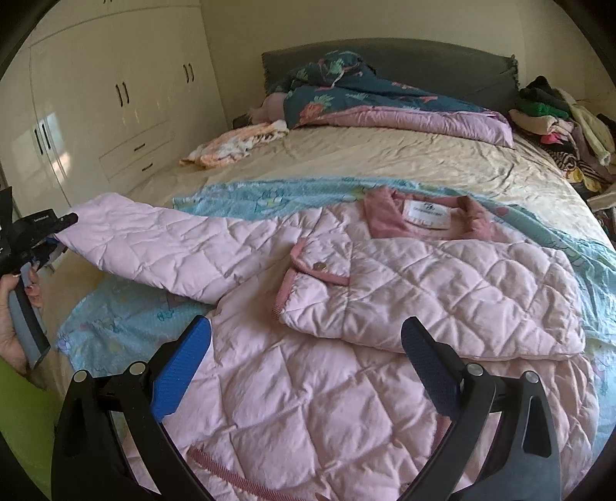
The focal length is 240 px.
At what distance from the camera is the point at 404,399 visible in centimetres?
17.0

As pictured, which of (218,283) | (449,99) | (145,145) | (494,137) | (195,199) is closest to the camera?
(218,283)

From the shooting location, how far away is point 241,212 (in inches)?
19.33

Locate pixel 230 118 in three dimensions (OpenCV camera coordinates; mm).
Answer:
(-884, -1561, 2328)

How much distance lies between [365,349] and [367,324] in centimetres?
3.2

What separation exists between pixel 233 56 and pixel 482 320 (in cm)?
279.9

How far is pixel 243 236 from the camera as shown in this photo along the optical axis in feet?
1.250

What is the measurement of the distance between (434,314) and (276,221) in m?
0.300

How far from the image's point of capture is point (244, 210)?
1.615ft

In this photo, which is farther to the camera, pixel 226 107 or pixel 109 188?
pixel 226 107

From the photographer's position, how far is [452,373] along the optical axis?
0.061 metres

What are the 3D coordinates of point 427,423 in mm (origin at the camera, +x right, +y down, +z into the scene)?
(105, 149, 146)

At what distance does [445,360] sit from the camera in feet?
0.226

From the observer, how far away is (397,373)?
0.192m

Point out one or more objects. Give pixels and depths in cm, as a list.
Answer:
- collar (424, 220): 37.1 cm
- pink quilted jacket (346, 377): 19.8 cm
- bed (385, 154): 68.9 cm

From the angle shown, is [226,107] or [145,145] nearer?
[145,145]

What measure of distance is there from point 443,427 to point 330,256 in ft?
0.772

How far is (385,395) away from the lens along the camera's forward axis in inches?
6.97
